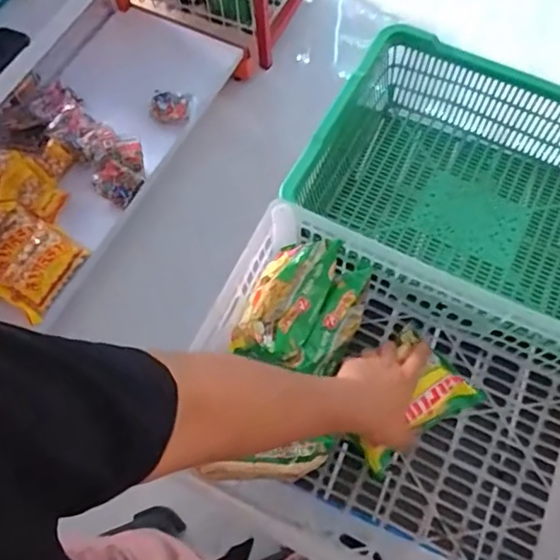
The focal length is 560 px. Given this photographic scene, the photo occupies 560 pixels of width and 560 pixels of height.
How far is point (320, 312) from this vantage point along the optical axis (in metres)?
0.625

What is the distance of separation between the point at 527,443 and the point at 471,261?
241 mm

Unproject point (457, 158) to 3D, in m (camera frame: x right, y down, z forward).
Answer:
(0.260, -0.178, 0.817)

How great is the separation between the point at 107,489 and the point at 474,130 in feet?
2.396

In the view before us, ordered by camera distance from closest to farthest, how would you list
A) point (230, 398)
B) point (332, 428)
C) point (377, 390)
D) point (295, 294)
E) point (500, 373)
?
point (230, 398) → point (332, 428) → point (377, 390) → point (295, 294) → point (500, 373)

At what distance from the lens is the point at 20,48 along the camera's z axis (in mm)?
787

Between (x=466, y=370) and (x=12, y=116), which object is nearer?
(x=466, y=370)

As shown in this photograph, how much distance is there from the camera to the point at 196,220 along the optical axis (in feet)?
7.228

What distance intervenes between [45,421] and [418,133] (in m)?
0.727

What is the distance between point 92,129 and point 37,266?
1.003 feet

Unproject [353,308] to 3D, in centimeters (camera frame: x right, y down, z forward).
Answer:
(8.3, 3.3, 63.5)

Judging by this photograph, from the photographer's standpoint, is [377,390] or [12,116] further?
[12,116]

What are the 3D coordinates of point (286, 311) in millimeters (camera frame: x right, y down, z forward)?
(7, 34, 606)

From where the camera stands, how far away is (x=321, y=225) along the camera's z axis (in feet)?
2.065

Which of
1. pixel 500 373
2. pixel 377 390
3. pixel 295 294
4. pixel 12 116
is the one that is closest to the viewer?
pixel 377 390

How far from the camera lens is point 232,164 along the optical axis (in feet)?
6.973

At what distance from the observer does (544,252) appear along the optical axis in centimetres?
75.8

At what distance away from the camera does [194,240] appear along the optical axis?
7.255 ft

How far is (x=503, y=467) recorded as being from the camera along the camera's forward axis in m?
0.645

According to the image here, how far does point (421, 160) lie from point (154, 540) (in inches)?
23.76

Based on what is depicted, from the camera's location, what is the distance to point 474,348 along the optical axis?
0.692 meters

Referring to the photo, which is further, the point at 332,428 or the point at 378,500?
the point at 378,500

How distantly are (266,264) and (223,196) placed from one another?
1.574m
